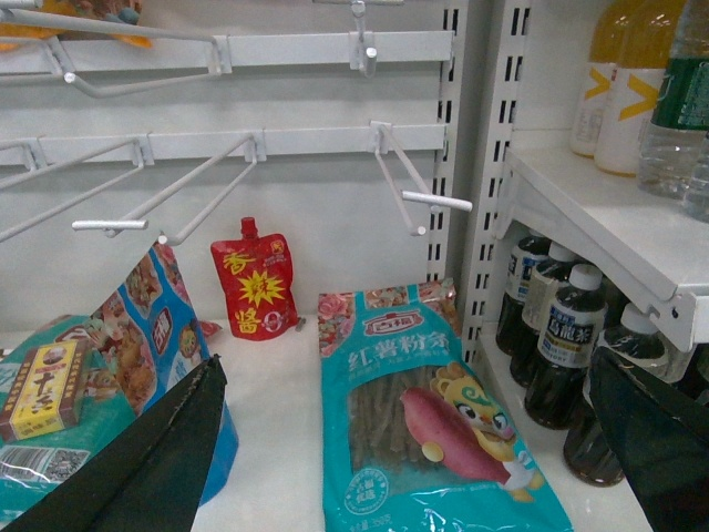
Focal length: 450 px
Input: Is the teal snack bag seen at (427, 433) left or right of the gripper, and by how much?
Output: 5.2 cm right
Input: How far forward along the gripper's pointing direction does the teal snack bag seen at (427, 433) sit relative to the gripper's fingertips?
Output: 20.7 cm
